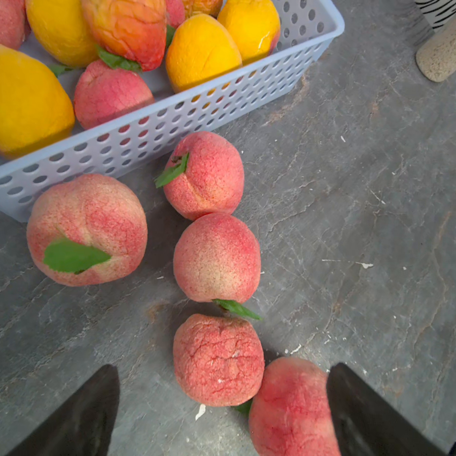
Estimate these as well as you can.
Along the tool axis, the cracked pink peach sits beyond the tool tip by 54 millimeters.
